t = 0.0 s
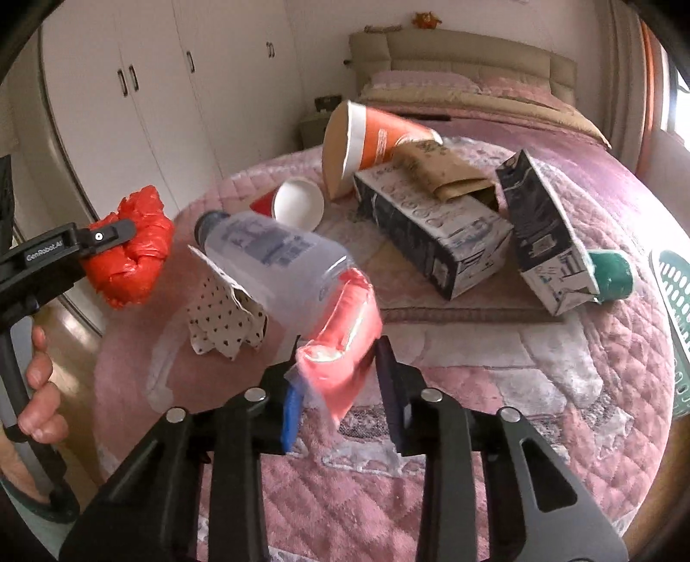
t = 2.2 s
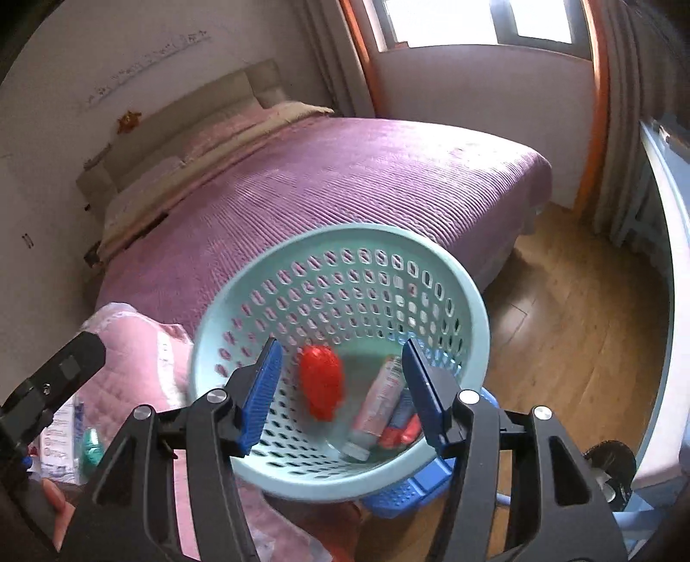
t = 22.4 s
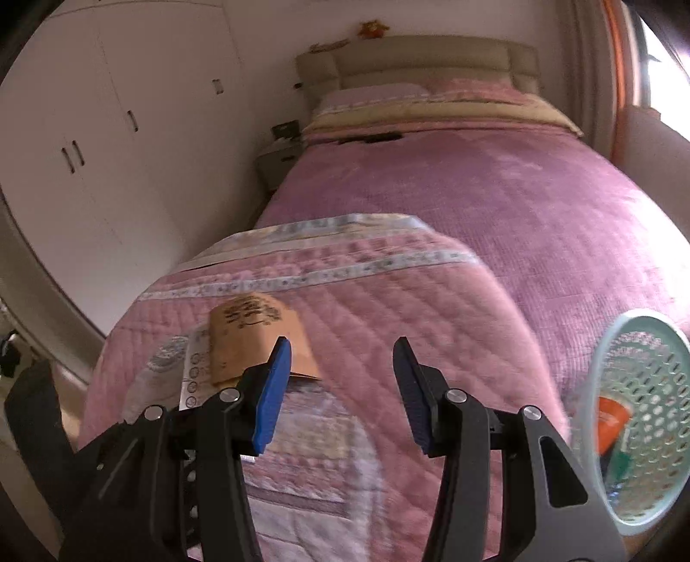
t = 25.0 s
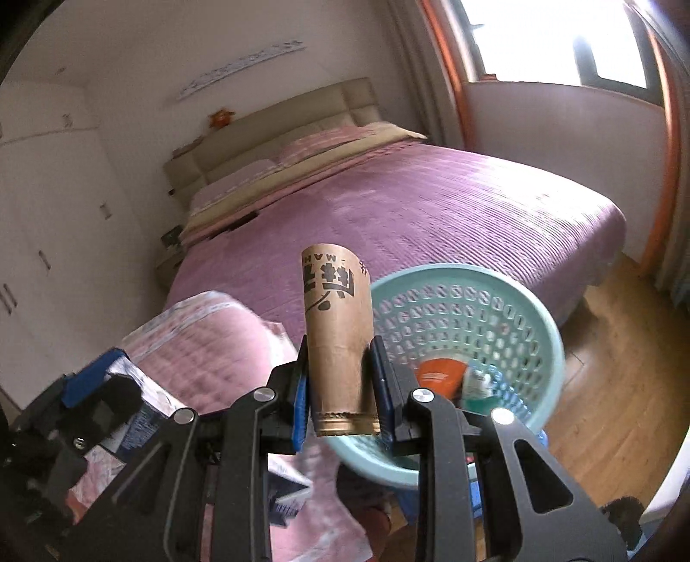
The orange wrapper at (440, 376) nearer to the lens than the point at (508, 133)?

Yes.

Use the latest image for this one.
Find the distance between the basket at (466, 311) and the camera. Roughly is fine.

Approx. 34 centimeters.

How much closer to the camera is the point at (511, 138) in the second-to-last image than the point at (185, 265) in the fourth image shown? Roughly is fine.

24 centimeters.

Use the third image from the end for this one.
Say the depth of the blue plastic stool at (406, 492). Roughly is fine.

Approx. 29 centimeters.

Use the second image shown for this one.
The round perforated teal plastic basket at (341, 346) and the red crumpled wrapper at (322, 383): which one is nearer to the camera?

The red crumpled wrapper.

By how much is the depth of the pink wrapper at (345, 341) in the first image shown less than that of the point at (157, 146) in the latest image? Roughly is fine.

153 centimeters.

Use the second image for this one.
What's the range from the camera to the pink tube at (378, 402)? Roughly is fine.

Approx. 35 centimeters.

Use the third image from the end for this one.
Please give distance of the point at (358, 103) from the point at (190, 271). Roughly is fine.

Approx. 194 centimeters.

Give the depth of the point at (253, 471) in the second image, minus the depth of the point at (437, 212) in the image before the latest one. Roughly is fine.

-51 centimeters.

